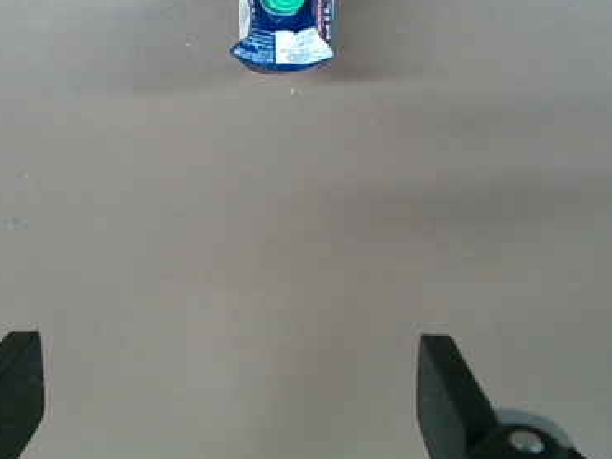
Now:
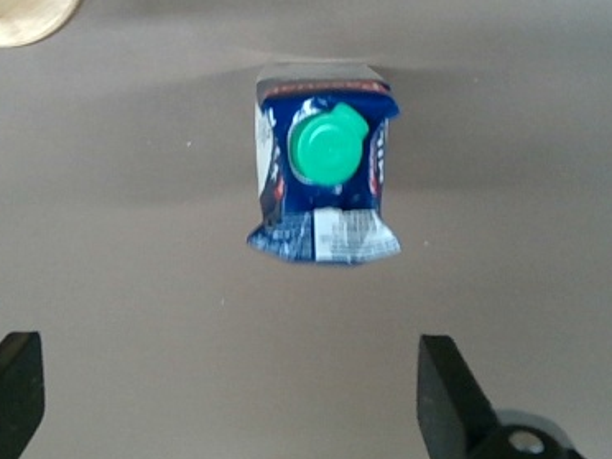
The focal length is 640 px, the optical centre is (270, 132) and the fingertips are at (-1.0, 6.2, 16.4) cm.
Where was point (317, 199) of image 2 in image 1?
[277, 24]
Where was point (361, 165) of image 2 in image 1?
[306, 0]
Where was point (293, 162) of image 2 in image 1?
out of view
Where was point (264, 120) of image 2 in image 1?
out of view
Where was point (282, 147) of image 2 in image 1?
out of view
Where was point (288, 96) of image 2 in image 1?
out of view
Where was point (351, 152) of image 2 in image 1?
out of view
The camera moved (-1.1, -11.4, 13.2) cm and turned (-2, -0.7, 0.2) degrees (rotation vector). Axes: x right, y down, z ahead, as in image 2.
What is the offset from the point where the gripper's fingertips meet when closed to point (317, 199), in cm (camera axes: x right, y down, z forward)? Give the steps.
In image 1: (277, 24)
Lens distortion: small
With the camera's turn undone = (277, 24) rotated by (2, 0.7, -0.2) degrees = (284, 1)
Parallax in y = 1 - 199 = -198 px
Pixels from centre = 1 - 132 = -131 px
Depth = (focal length * move down - pixels from centre * move ahead) / parallax = (640 * (-11.4) - (-131) * 13.2) / (-198) = (-7296 - (-1729.2)) / (-198) = -5566.8 / (-198) = 28.1 cm
Right of the camera = (x - centre x) * depth / focal length = (317 - 270) * 28.1 / 640 = 2.1 cm
Down from the camera = (y - centre y) * depth / focal length = (199 - 132) * 28.1 / 640 = 2.9 cm
From the fingertips = (right, down, depth) - fingertips = (2.1, 2.9, 28.1) - (-1.0, 6.2, 16.4) = (3.1, -3.3, 11.7) cm
Between the fingers? no
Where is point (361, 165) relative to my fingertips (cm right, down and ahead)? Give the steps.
In image 1: (306, 0)
Lens distortion: small
With the camera's turn undone = (306, 0) rotated by (2, 0.7, -0.2) degrees = (314, -24)
Parallax in y = -24 - 165 = -189 px
Pixels from centre = -24 - 132 = -156 px
Depth = (focal length * move down - pixels from centre * move ahead) / parallax = (640 * (-11.4) - (-156) * 13.2) / (-189) = (-7296 - (-2059.2)) / (-189) = -5236.8 / (-189) = 27.7 cm
Right of the camera = (x - centre x) * depth / focal length = (361 - 270) * 27.7 / 640 = 3.9 cm
Down from the camera = (y - centre y) * depth / focal length = (165 - 132) * 27.7 / 640 = 1.4 cm
From the fingertips = (right, down, depth) - fingertips = (3.9, 1.4, 27.7) - (-1.0, 6.2, 16.4) = (4.9, -4.8, 11.3) cm
Between the fingers? no
